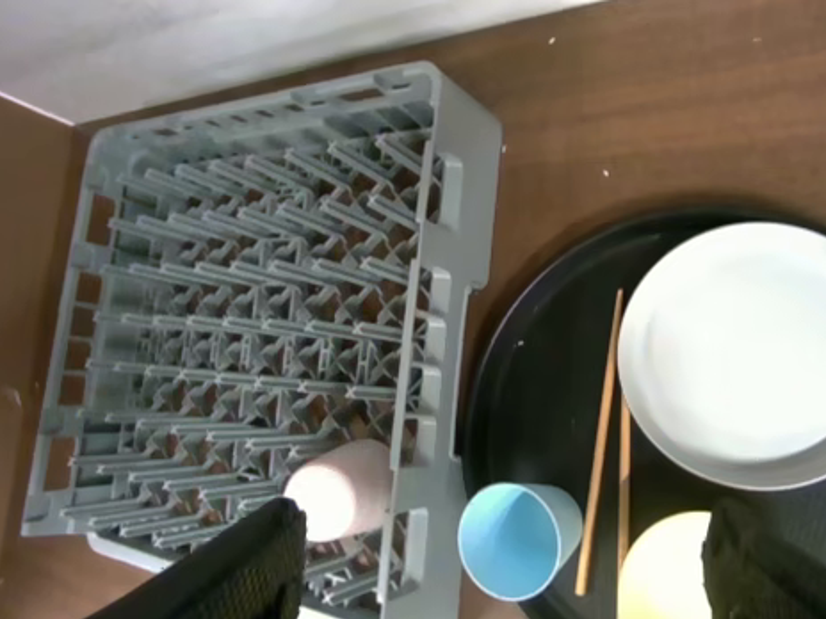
Along the gripper's pointing direction, the white plate at (x=764, y=353) lies ahead of the fingertips by thirty centimetres.
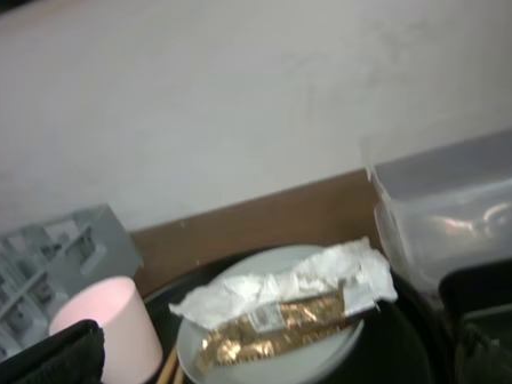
Along the gripper's pointing direction, the plate at (x=270, y=343) lies ahead of the fingertips by seventeen centimetres.
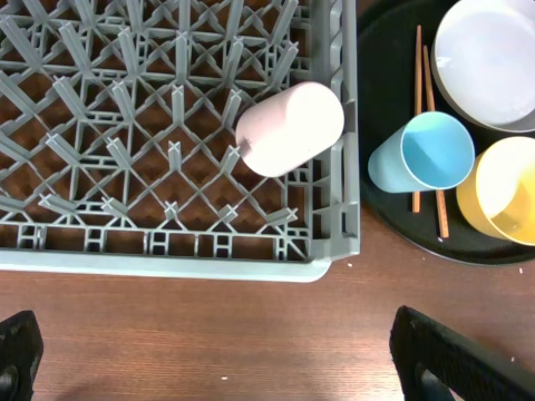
Along the gripper's pointing direction, the small pink cup lies ahead of the fingertips by twenty-two centimetres.
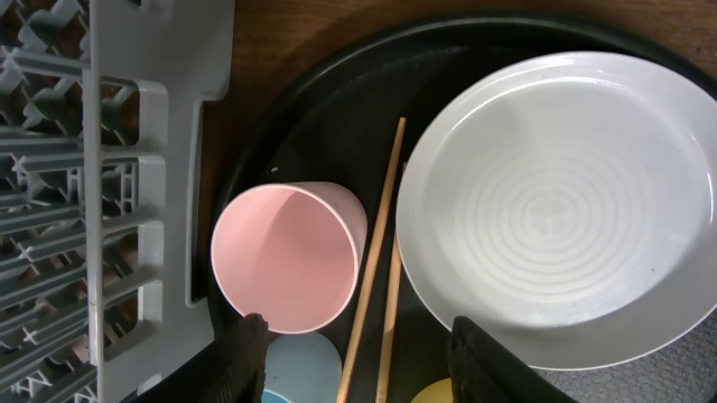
Along the gripper's pointing direction, the pink cup lies ahead of the fingertips by thirteen centimetres.
